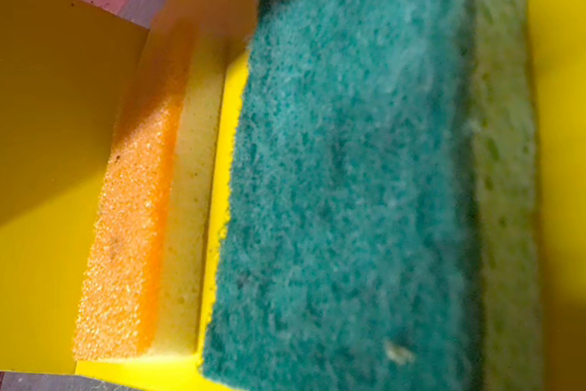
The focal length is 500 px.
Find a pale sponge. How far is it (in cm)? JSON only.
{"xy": [138, 313], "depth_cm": 15.5}
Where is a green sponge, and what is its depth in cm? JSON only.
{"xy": [377, 276], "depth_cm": 7.8}
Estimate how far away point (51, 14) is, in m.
0.30
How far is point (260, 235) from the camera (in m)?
0.11
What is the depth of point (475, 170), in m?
0.07
